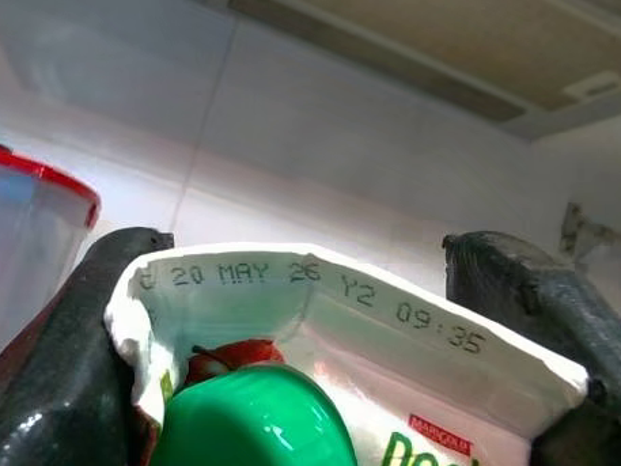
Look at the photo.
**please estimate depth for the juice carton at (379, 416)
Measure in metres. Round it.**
0.07

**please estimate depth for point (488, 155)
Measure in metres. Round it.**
0.82

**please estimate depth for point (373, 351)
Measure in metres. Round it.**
0.07

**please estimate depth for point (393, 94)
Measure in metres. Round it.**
0.78

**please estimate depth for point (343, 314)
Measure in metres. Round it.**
0.07

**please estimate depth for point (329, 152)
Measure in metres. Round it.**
0.73

